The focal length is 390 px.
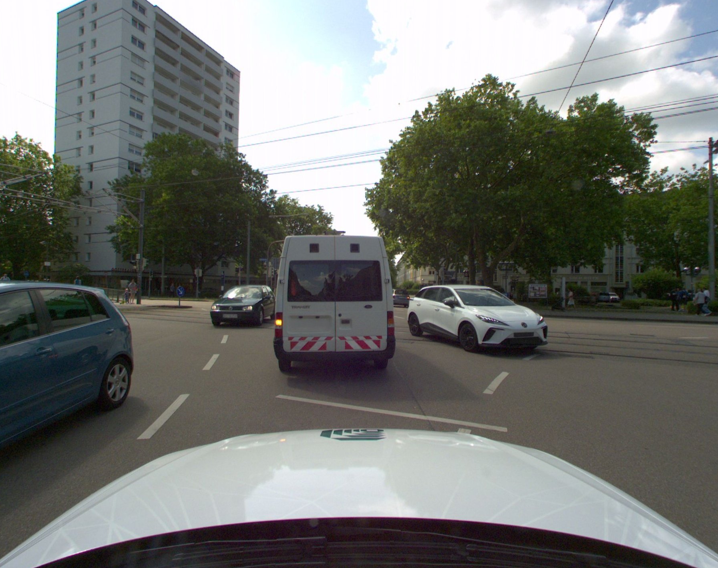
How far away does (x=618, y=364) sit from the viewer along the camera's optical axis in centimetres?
754

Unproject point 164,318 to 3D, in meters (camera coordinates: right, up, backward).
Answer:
(-8.24, -1.43, -16.06)

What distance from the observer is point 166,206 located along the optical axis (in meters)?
42.5

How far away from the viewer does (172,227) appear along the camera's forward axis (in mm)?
46257

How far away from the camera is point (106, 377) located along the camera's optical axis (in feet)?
14.7

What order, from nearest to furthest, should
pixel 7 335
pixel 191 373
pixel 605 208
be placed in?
pixel 7 335, pixel 191 373, pixel 605 208

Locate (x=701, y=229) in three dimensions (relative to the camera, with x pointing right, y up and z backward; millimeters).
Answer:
(47100, 7418, -55085)

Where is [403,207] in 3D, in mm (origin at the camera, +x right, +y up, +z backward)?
(3543, 6177, -31552)

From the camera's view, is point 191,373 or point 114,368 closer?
point 114,368

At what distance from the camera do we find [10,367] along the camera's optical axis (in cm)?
313

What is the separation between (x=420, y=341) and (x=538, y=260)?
32506 mm

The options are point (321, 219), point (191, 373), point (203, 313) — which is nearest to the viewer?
point (191, 373)

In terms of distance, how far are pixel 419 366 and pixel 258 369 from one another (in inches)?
112

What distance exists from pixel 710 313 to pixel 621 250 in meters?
55.4

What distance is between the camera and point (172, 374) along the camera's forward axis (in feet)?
21.1

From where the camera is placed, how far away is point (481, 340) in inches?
339

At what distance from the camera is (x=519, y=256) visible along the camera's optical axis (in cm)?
4385

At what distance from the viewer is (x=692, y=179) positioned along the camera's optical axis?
163ft

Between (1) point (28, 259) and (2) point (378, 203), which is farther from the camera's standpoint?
(1) point (28, 259)

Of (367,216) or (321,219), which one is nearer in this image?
(367,216)

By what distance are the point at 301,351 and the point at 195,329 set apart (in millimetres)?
7871

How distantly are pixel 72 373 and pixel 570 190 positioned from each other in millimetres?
31101

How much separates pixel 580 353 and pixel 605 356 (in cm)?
48
